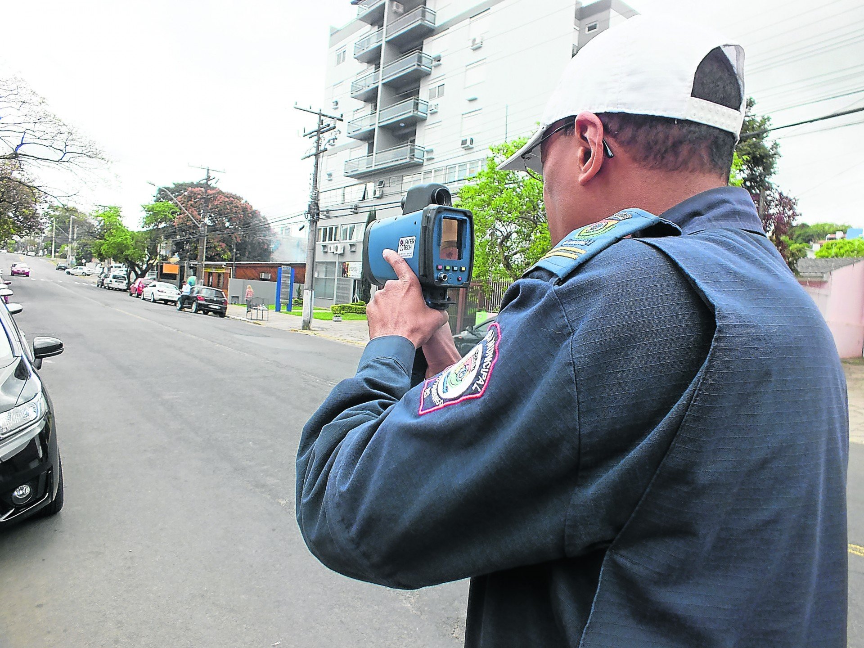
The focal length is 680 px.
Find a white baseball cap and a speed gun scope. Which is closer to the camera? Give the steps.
White baseball cap: pixel (638, 79), depth ≈ 63.3 cm
Speed gun scope: pixel (424, 244), depth ≈ 83.7 cm
Compare the depths: 63.3 < 83.7
Closer: white baseball cap
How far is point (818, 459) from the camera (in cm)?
52.9
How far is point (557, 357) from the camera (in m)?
0.518
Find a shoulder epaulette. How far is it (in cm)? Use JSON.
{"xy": [601, 240], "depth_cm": 56.9}
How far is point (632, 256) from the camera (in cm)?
54.0
